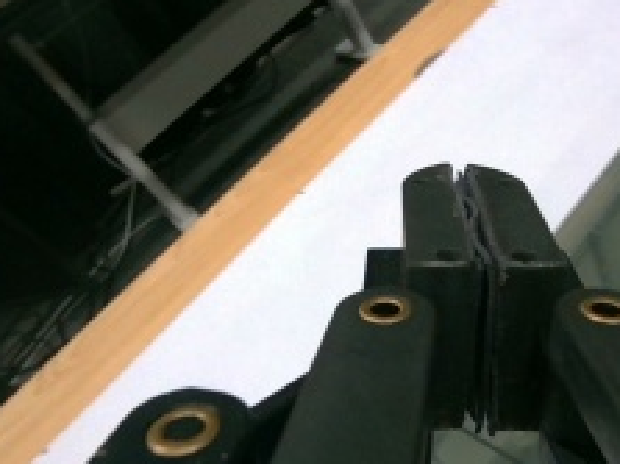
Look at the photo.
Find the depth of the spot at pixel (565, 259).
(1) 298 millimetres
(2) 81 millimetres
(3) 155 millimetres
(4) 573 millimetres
(2) 81 millimetres
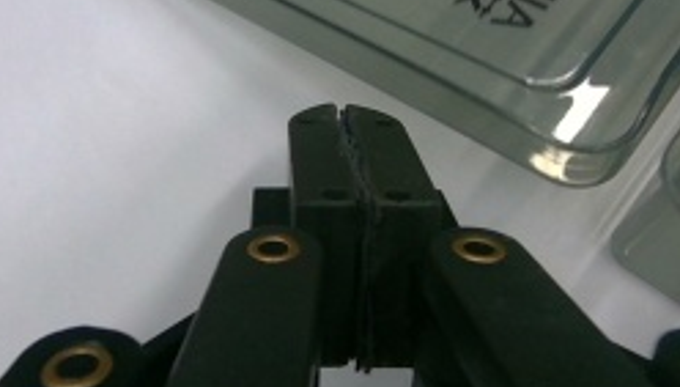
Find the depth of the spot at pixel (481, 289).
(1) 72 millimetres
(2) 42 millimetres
(1) 72 millimetres
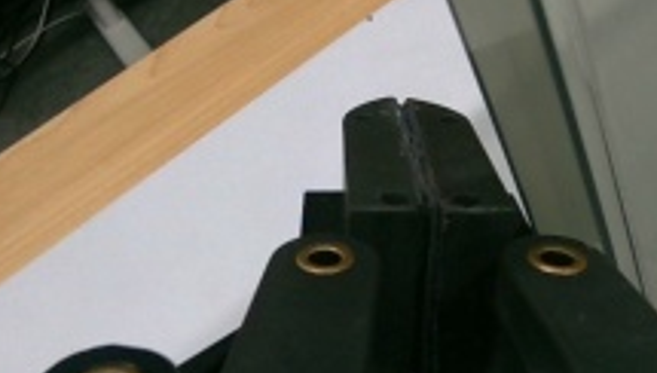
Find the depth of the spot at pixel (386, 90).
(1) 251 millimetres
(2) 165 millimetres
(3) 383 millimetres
(1) 251 millimetres
